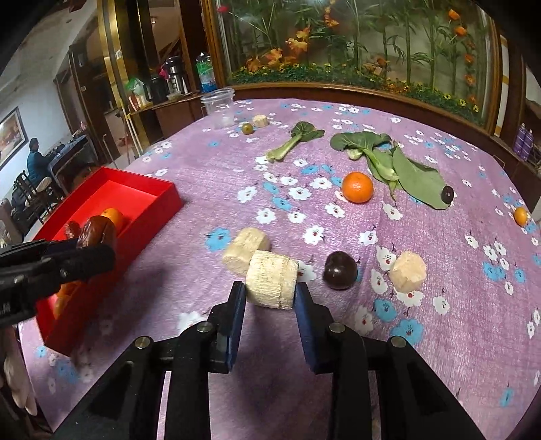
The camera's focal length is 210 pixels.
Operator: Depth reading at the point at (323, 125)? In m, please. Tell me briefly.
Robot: Looks like 0.373m.
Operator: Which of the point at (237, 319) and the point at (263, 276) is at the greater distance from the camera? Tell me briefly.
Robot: Probably the point at (263, 276).
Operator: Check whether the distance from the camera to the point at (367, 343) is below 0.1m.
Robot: yes
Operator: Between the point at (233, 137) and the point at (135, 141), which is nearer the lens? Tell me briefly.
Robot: The point at (233, 137), by the look of it.
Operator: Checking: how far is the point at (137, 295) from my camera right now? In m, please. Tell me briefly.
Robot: It's roughly 0.157m from the lens.
